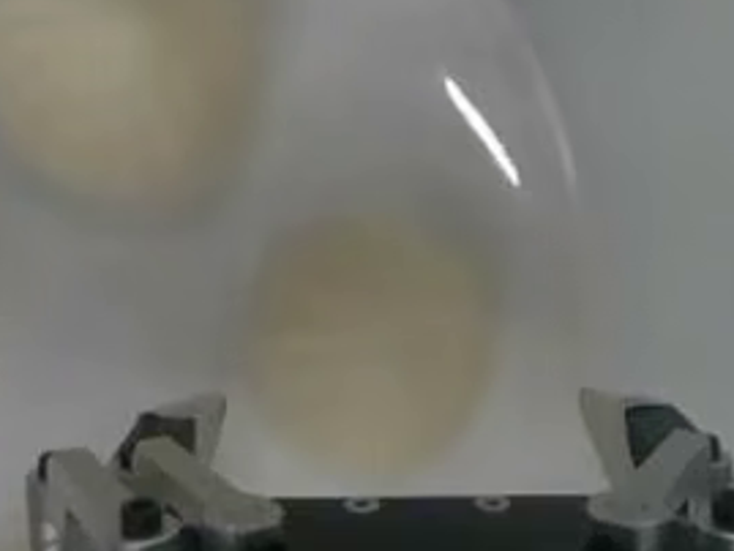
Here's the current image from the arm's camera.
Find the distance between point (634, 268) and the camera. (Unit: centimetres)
34.1
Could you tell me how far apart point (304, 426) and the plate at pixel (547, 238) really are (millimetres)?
107
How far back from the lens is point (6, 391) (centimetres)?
24.9
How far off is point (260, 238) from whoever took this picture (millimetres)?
277
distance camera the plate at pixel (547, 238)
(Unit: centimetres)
31.6
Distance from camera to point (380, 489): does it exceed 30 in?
nope
